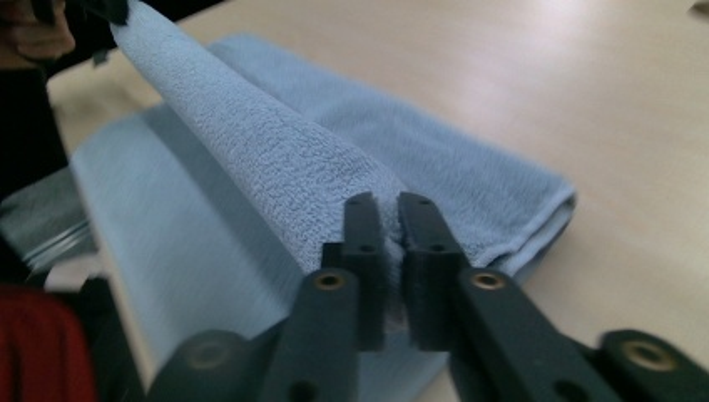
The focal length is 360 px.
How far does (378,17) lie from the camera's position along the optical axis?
42.8cm

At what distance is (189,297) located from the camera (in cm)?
19.5

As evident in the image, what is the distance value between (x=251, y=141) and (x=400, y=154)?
0.092m

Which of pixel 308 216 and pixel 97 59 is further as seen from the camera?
pixel 97 59

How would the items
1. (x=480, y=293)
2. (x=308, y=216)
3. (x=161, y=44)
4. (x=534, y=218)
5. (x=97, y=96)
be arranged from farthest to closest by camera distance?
(x=97, y=96) > (x=161, y=44) > (x=534, y=218) > (x=308, y=216) > (x=480, y=293)

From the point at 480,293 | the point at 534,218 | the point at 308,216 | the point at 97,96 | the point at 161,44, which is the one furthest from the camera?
the point at 97,96

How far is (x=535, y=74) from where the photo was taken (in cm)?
29.9

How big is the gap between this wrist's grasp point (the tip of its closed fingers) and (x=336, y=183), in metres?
0.034

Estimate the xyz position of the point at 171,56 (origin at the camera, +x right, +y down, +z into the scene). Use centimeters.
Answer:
(-12.8, -10.1, 25.3)

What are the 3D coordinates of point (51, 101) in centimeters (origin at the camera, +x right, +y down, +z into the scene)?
(-33.9, -11.1, 40.4)

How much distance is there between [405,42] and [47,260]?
119.3 centimetres

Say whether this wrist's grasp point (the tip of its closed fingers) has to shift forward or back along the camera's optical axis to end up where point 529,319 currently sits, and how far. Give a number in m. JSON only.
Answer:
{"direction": "back", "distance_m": 0.054}

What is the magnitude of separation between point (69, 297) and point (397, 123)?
308 millimetres

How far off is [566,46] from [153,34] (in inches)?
13.55

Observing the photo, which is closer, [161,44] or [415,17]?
[161,44]

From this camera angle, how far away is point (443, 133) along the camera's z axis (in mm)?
228

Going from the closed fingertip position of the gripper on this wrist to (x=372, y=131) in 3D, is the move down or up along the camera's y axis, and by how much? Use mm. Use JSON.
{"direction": "up", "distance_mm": 52}

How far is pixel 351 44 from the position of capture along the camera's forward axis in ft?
1.284

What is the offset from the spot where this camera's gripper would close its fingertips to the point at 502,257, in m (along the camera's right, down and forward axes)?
(0.059, 0.019, 0.053)

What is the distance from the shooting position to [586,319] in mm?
166

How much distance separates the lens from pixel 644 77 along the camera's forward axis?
0.895 ft

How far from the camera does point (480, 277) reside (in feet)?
0.235

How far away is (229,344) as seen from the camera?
5.8cm

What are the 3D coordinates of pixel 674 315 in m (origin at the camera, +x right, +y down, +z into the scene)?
(0.143, 0.051, 0.161)

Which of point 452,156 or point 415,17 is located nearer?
point 452,156

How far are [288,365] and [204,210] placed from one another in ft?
0.673

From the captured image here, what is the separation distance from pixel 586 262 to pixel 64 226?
138.8 centimetres
